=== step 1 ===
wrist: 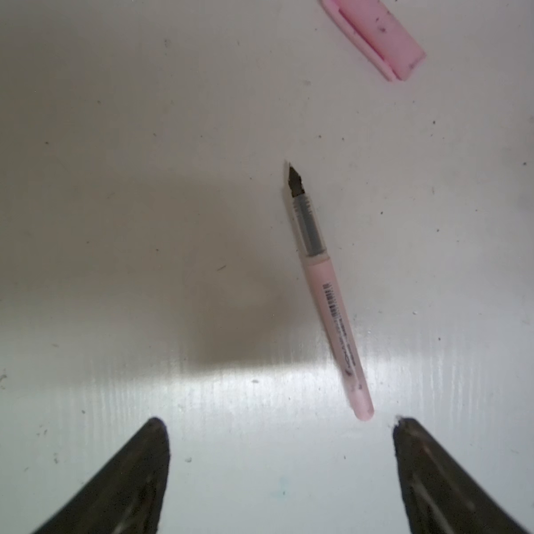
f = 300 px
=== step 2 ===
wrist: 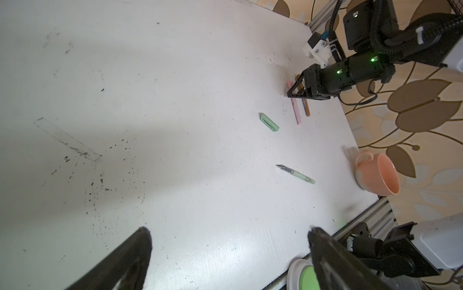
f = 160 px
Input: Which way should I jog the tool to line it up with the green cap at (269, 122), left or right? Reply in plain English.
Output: Looks like right.
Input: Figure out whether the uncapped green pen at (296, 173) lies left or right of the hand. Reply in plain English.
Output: I'd say right.
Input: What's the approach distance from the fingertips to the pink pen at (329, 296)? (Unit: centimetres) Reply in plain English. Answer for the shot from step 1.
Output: 6.3 centimeters or so.
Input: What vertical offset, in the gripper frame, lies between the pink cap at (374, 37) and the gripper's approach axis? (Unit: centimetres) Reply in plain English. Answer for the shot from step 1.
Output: Move 11.4 centimeters up.
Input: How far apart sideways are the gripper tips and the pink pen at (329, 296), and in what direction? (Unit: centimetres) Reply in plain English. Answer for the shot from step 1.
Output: For the pink pen at (329, 296): 2.4 centimeters to the right.
